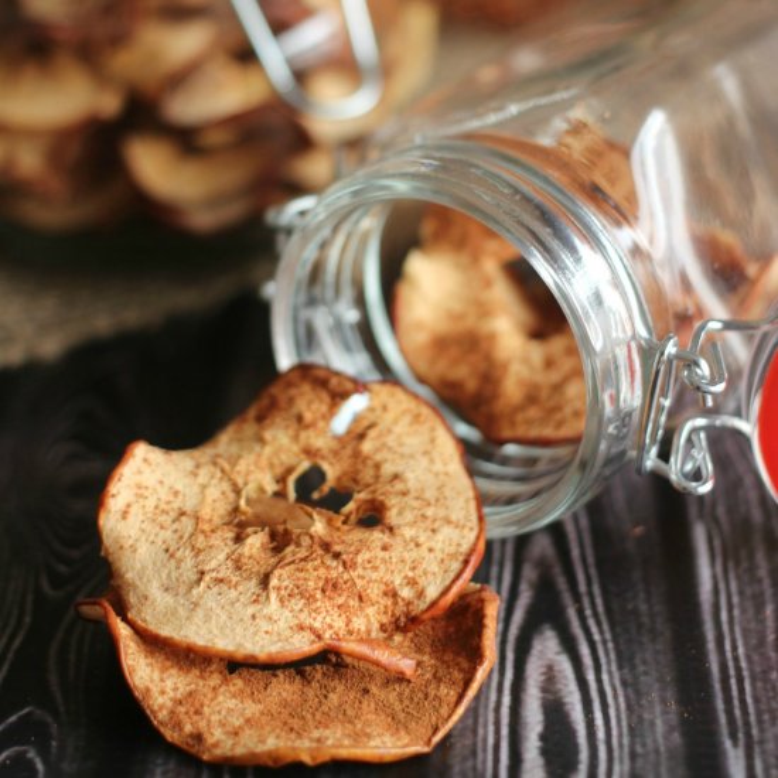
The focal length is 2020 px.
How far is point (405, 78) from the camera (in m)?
0.458
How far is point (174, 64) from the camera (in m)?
0.406
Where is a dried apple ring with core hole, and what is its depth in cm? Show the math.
Pixel: (280, 528)
Edges: (111, 565), (473, 485)
Size in the image = sqrt((473 - 111)**2 + (565 - 485)**2) = 371 px
Actual size ~ 6.2 cm
Depth = focal length * actual size / size in the image = 2020 * 6.2 / 371 = 33.8 cm
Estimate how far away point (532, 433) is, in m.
0.371
